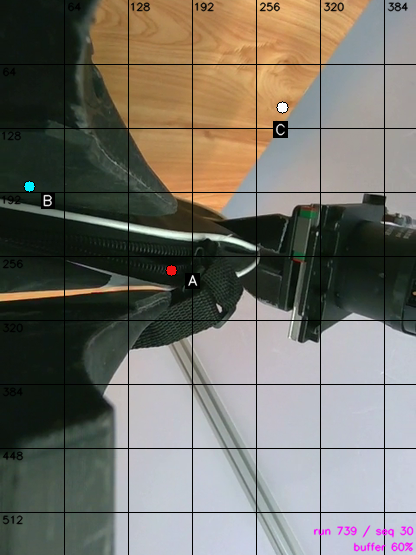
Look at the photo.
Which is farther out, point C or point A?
Point C
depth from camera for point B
~4.0 in
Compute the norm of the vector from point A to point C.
~14.3 in
